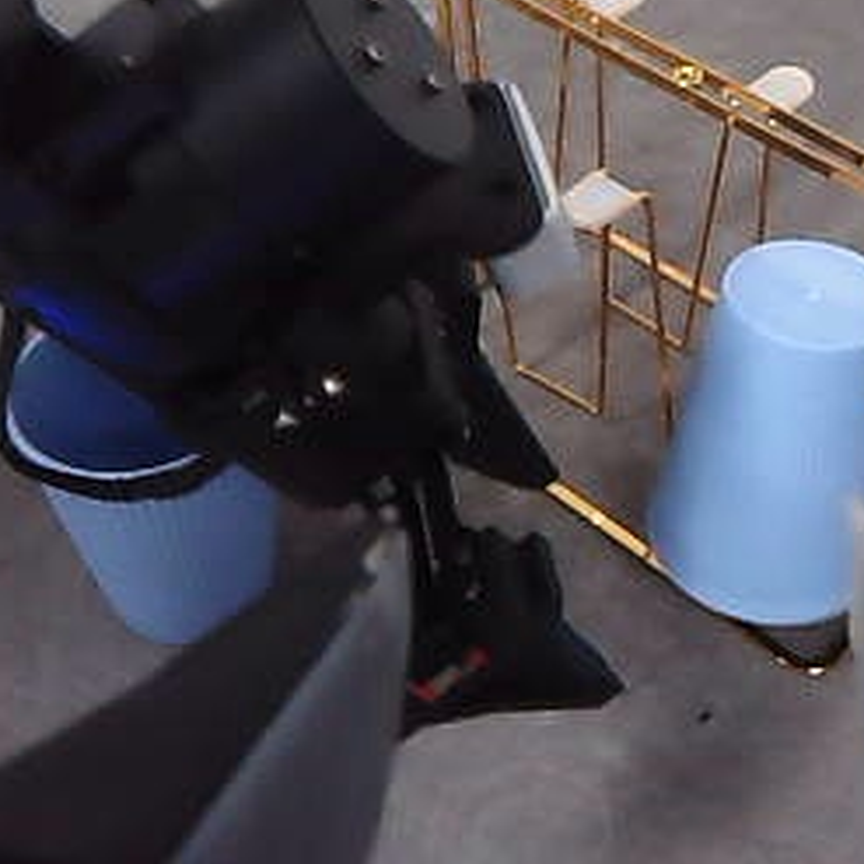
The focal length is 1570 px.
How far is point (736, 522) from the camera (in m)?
0.497
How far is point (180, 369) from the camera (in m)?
0.348
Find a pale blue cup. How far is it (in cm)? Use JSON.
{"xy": [788, 407], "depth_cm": 46.9}
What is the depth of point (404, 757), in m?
0.520
